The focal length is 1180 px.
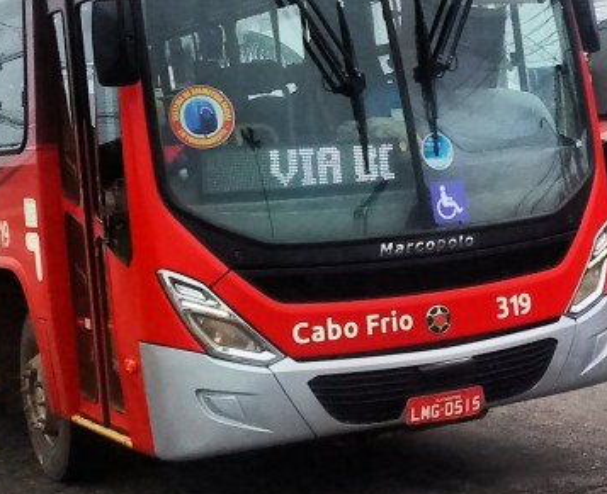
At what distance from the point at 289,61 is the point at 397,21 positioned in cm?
59

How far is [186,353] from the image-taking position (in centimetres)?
490

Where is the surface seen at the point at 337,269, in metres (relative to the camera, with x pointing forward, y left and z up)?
(5.04, -0.14, -0.09)

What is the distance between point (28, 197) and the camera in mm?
5973

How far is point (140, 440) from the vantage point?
16.8 ft

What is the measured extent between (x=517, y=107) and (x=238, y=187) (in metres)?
1.53

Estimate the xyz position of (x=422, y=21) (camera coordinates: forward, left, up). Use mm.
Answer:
(5482, -553, 1053)

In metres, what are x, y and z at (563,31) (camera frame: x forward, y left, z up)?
(6.00, -1.31, 1.09)

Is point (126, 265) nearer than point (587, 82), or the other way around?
point (126, 265)

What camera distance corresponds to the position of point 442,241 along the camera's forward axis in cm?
529

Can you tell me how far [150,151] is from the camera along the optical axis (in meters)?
4.97

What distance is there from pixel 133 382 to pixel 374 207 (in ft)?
4.29

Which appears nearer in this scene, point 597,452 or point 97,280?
point 97,280

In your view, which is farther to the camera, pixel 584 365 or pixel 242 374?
pixel 584 365

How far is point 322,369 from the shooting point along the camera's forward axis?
4998 mm

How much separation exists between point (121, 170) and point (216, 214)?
0.48 m

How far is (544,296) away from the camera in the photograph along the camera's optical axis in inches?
219

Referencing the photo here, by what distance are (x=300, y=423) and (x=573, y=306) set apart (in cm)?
153

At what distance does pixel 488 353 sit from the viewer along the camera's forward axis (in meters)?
5.39

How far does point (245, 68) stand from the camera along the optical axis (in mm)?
5142

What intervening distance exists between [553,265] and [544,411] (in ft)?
7.34
